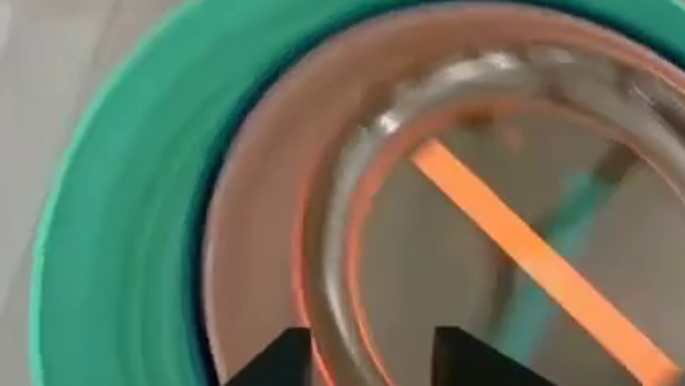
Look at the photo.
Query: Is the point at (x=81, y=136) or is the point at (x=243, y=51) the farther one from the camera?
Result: point at (x=243, y=51)
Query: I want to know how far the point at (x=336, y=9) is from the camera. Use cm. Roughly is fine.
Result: 22
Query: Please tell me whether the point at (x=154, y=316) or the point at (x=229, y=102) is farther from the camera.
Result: point at (x=229, y=102)
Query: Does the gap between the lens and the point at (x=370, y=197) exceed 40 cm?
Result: No.
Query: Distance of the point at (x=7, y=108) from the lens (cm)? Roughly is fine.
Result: 22
